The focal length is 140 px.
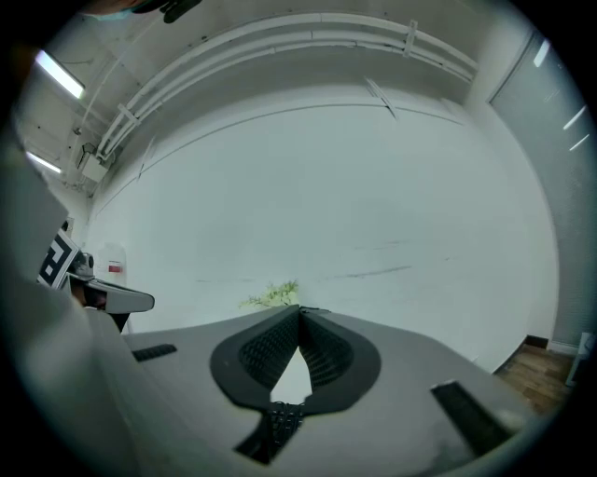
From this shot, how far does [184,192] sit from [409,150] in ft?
5.015

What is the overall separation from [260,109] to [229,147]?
477 millimetres

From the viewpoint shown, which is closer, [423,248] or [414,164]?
[423,248]

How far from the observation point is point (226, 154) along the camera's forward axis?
0.836 m

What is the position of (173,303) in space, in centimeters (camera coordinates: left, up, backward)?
(76.3, -40.8, -64.9)

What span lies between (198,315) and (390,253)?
3.301ft

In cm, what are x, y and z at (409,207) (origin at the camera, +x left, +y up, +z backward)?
(-54.7, 14.6, -57.7)

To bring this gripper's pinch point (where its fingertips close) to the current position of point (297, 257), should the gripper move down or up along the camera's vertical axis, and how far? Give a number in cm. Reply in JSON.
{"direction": "down", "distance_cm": 3.7}

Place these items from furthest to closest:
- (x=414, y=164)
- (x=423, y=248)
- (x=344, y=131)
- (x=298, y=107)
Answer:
(x=298, y=107) > (x=344, y=131) > (x=414, y=164) > (x=423, y=248)

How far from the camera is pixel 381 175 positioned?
0.635 meters

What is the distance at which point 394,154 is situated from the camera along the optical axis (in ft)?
2.147

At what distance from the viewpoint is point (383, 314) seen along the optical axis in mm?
492

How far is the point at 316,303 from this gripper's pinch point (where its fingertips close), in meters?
0.500

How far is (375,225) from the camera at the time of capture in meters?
0.585

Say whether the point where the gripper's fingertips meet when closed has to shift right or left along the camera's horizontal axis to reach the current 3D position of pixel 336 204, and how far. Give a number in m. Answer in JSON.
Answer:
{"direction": "right", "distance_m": 0.184}

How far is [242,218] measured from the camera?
0.691 metres

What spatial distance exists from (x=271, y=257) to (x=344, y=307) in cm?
37.9

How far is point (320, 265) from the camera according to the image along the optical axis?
582 mm

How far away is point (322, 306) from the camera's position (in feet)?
1.772

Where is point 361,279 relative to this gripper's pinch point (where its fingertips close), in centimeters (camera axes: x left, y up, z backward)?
(-26.9, -12.6, -43.6)

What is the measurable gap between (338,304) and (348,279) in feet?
0.356

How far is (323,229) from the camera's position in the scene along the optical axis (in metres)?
0.616

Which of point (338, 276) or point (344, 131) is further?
point (344, 131)

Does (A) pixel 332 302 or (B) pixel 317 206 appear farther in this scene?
(B) pixel 317 206

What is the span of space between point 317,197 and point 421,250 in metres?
0.549

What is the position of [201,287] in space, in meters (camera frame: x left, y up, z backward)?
(0.513, -0.270, -0.642)

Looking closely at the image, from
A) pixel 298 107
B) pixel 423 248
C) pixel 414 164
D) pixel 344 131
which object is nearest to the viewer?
pixel 423 248
